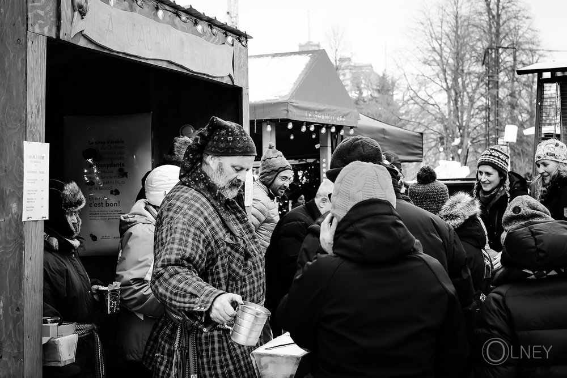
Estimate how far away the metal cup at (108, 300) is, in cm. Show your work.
Edge pixels: (108, 286), (108, 314)
Real size ~ 17.7 cm
Size in the image = 314 - 286 = 28 px
Focal length ~ 550 px
Distance = focal length * real size / size in the image = 550 * 17.7 / 28 = 347.7 cm
